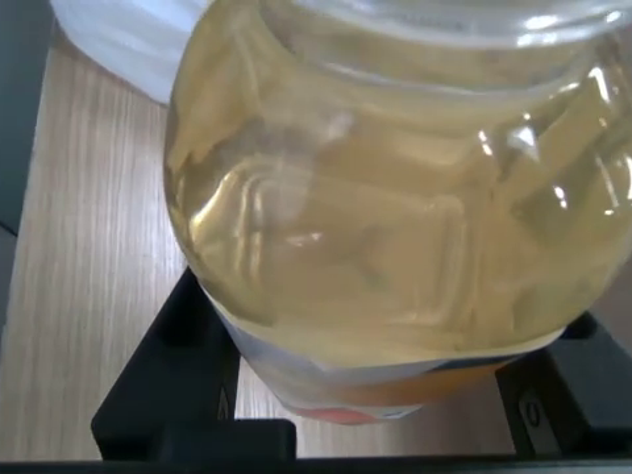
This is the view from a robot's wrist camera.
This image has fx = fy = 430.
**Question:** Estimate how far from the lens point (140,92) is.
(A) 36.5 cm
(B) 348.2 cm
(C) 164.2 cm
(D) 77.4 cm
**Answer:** (A) 36.5 cm

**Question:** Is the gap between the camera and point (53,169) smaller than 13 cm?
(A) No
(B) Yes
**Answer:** (A) No

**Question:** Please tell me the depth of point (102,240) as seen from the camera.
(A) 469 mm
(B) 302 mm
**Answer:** (B) 302 mm

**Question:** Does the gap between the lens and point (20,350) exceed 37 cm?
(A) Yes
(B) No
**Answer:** (B) No

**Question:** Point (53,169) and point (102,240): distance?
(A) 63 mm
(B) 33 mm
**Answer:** (A) 63 mm

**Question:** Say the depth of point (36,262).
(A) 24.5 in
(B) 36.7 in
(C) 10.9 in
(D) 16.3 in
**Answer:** (C) 10.9 in

